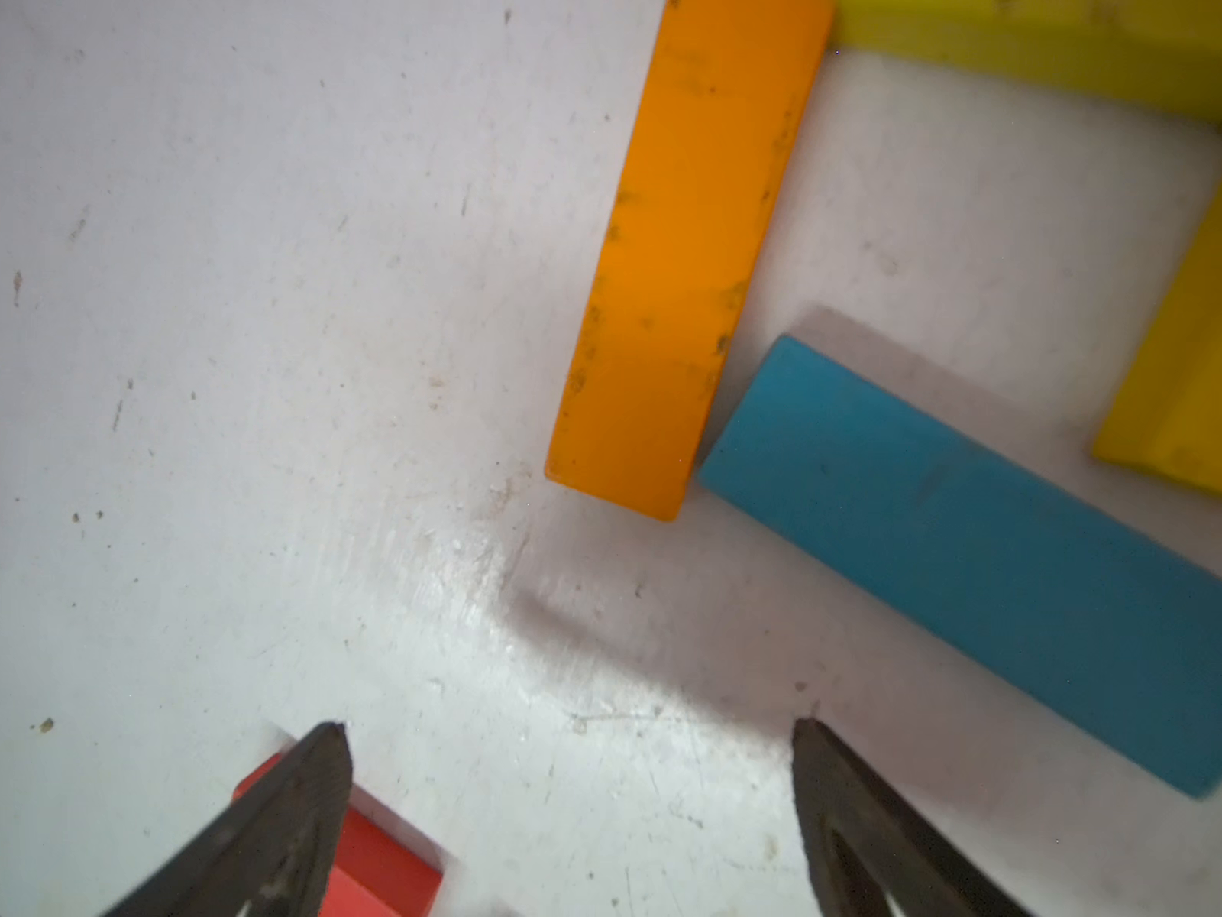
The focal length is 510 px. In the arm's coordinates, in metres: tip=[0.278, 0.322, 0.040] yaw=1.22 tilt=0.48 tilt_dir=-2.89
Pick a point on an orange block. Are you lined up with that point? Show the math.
Orange block: pixel (739, 52)
Spot straight below the gripper: (619, 678)
Offset right in the picture ≈ 0.024 m
Offset up in the picture ≈ 0.116 m
Picture right, in the arm's axes = (cos(yaw), sin(yaw)) = (cos(1.22), sin(1.22)) = (0.344, 0.939)
Picture up, in the arm's axes = (-sin(yaw), cos(yaw)) = (-0.939, 0.344)
Move = offset right × picture right + offset up × picture up = 0.024 × (0.344, 0.939) + 0.116 × (-0.939, 0.344) = (-0.101, 0.062) m
New position = tip + move = (0.278, 0.322) + (-0.101, 0.062) = (0.177, 0.384) m
Distance to move = √((-0.101)² + 0.062²) = 0.119 m
Lined up (within 0.02 m)? 0.119 ≥ 0.02, so no
